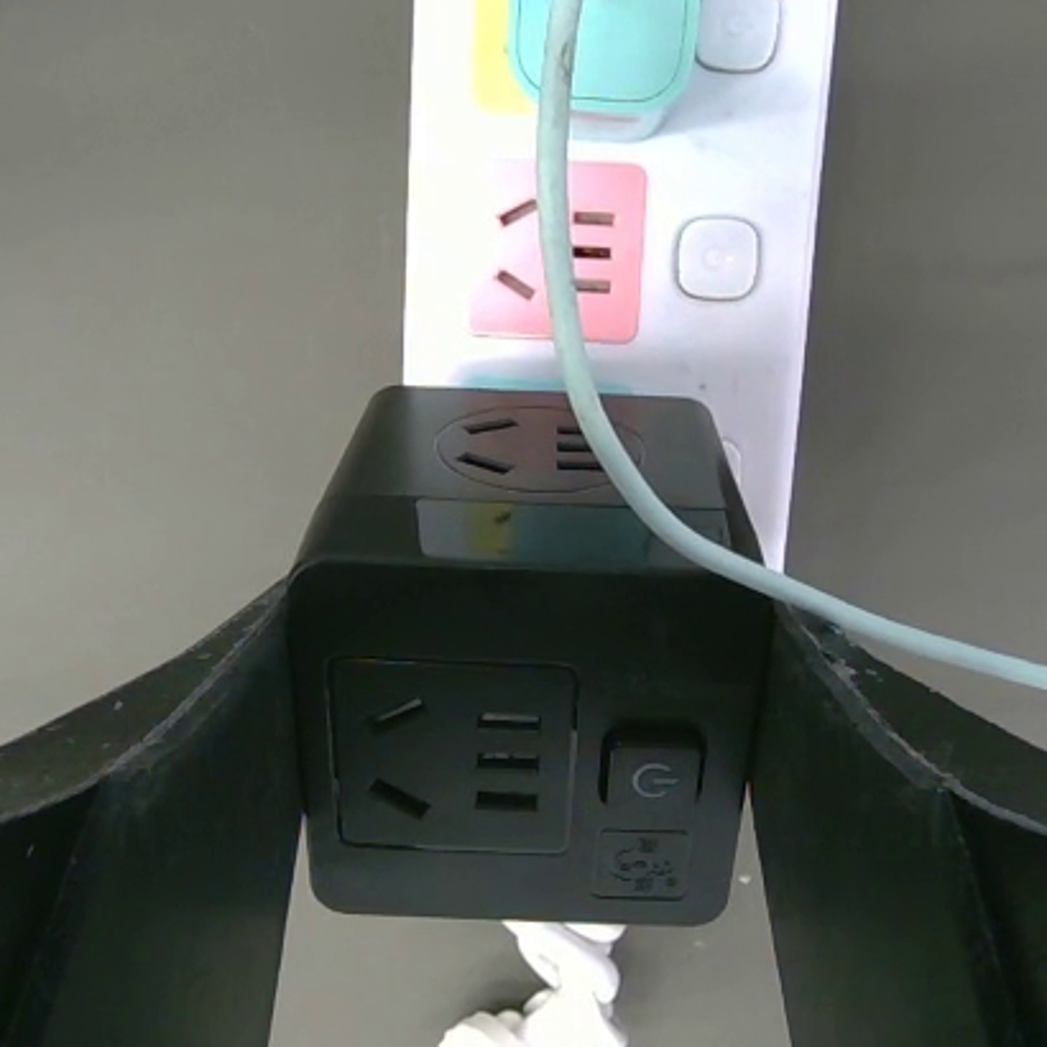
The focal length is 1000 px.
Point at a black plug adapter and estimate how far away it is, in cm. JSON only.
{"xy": [527, 688], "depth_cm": 12.1}
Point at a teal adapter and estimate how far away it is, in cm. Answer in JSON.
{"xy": [637, 49], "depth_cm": 14.2}
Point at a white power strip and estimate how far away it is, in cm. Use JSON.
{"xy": [708, 325], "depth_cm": 19.1}
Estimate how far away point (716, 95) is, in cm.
18.2
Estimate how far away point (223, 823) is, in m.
0.097
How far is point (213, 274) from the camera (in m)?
0.222
